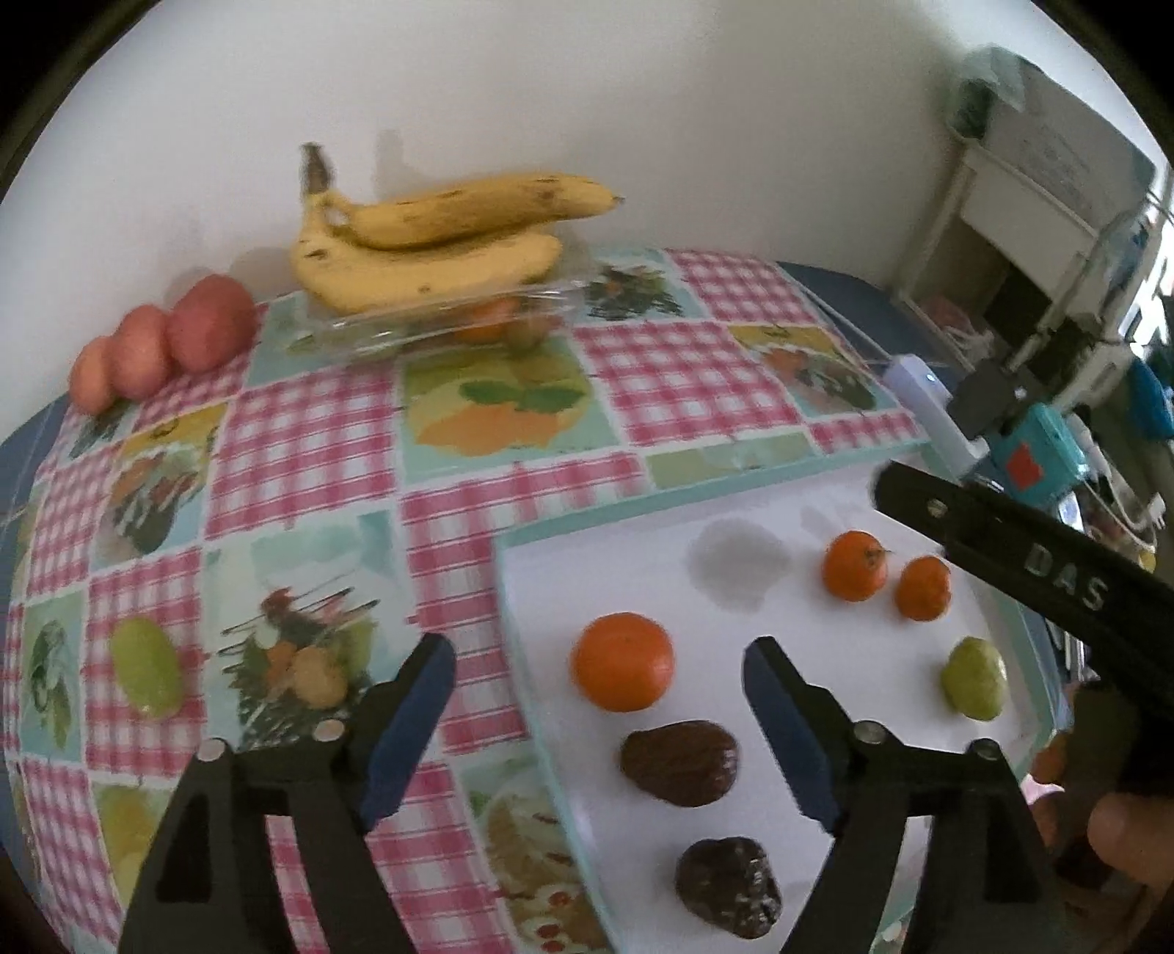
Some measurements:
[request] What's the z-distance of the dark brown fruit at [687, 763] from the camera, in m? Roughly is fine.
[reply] 0.14 m
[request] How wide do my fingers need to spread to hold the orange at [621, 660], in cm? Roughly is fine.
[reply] 4 cm
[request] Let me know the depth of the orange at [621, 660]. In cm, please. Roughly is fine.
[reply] 15 cm
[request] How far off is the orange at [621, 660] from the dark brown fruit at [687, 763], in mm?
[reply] 45 mm
